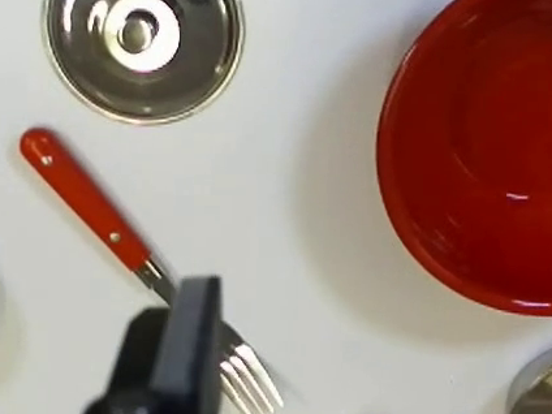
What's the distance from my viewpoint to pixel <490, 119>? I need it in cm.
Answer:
44.5
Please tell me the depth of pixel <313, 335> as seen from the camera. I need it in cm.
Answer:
50.1
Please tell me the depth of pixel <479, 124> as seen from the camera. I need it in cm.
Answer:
44.6
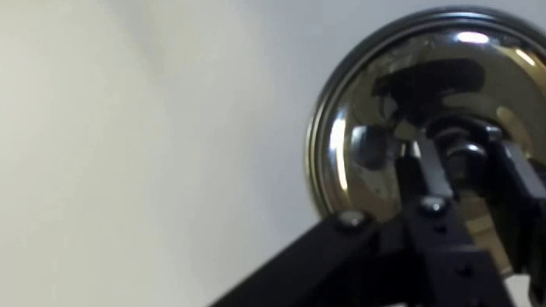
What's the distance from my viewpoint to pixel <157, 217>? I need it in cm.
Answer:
19.3
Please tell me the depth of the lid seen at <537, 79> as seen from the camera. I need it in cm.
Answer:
15.9
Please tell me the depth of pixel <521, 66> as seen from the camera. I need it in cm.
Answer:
15.9
